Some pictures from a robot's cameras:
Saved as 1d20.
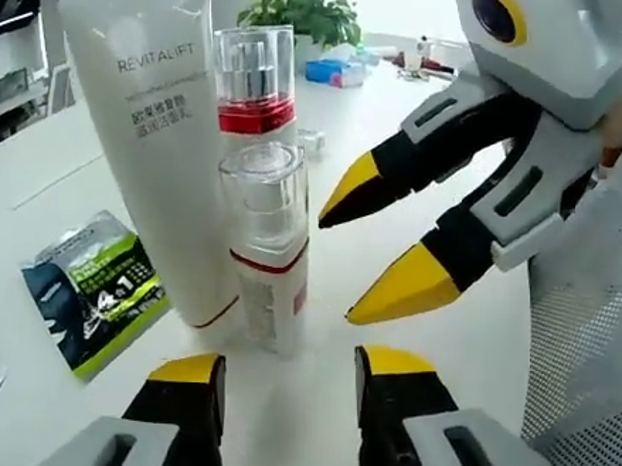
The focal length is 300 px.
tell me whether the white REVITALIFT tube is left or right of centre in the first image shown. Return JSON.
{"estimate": "left"}

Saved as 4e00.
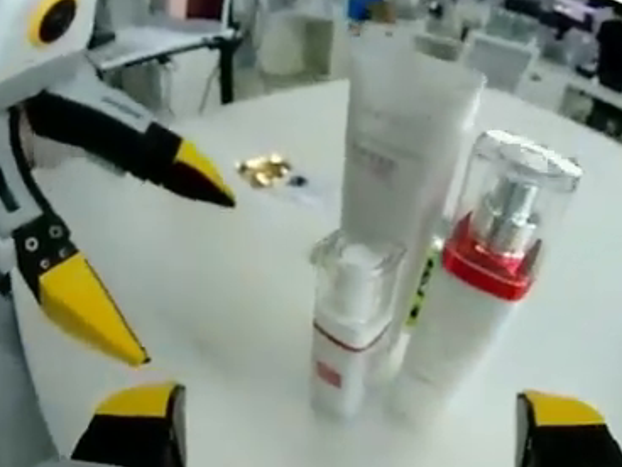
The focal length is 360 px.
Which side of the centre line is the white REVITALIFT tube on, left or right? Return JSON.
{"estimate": "right"}

